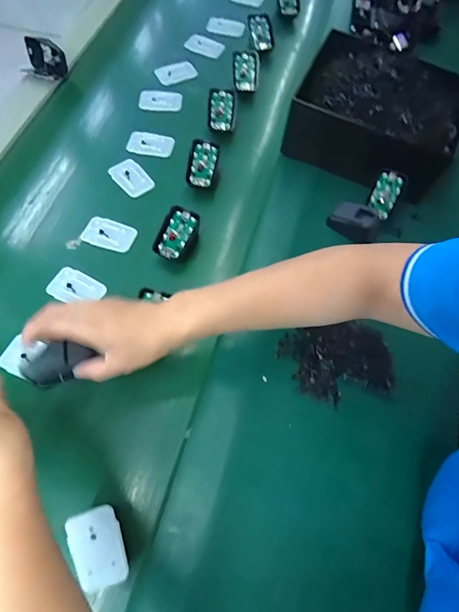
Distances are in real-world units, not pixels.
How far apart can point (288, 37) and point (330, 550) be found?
2.821 ft

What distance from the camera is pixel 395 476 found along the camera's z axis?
35.1 cm

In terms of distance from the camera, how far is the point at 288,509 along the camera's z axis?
35.3 centimetres

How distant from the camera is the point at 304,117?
486 millimetres

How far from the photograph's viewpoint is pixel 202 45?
69.0cm

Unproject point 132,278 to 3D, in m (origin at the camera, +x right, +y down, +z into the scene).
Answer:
(-0.126, -0.033, 0.464)

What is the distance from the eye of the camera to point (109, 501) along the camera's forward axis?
14.08 inches

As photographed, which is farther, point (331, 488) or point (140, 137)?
point (140, 137)

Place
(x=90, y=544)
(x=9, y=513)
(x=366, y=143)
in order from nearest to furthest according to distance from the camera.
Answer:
1. (x=9, y=513)
2. (x=90, y=544)
3. (x=366, y=143)

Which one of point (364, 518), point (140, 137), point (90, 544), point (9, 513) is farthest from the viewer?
point (140, 137)

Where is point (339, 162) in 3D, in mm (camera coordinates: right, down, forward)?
(164, -209, 530)

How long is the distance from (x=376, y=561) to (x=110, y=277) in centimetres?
44.0

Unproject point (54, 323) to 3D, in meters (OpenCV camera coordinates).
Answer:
(-0.152, 0.018, 0.307)

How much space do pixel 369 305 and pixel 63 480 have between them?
0.37 metres

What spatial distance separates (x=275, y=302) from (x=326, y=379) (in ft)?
0.44

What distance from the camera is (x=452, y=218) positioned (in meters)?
0.53

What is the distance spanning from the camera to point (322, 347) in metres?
0.41

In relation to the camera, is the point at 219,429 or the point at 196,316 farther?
the point at 219,429

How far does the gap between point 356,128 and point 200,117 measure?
0.25 m

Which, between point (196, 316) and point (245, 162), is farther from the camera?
point (245, 162)

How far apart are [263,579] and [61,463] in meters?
0.24

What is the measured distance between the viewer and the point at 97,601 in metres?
0.30

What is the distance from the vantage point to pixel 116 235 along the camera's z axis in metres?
0.49
